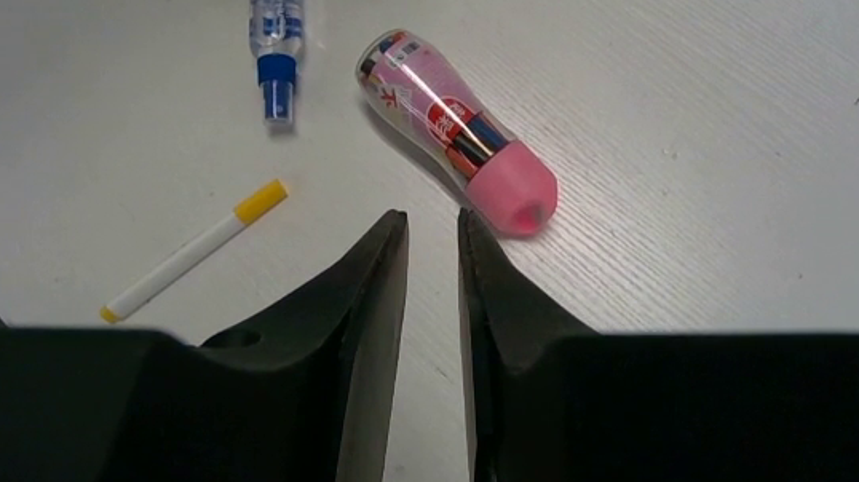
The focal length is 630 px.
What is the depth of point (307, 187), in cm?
37.1
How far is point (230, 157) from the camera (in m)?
0.380
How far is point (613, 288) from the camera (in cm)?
33.9
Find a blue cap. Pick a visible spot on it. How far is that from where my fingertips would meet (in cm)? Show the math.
Where the fingertips would meet: pixel (432, 226), depth ≈ 14.9 cm
Blue cap: pixel (275, 67), depth ≈ 37.0 cm
Ahead = object depth - fingertip depth = 37.0 - 14.9 = 22.1 cm
Right of the fingertips ≈ -10.2 cm
Down from the fingertips ≈ -6.9 cm
Straight-line distance = √(ahead² + right² + down²) = √(22.1² + (-10.2)² + (-6.9)²) = 25.3 cm
